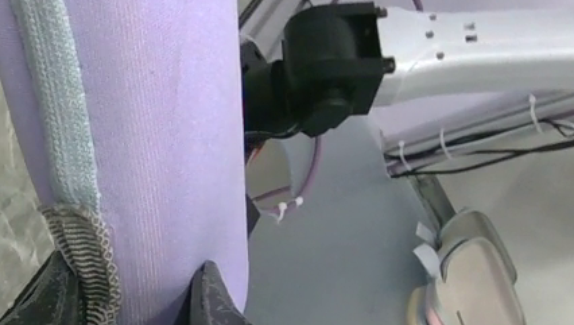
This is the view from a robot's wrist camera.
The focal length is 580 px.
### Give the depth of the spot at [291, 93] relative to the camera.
46.2 cm

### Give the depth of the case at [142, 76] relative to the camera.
10.7 cm

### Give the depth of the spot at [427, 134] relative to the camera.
82.6 cm

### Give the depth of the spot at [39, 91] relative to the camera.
10.2 cm

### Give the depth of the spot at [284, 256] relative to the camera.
55.7 cm

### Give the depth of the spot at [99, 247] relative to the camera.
11.0 cm

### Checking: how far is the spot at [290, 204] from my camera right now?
58.2 cm

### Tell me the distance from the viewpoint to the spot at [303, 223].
60.6 cm

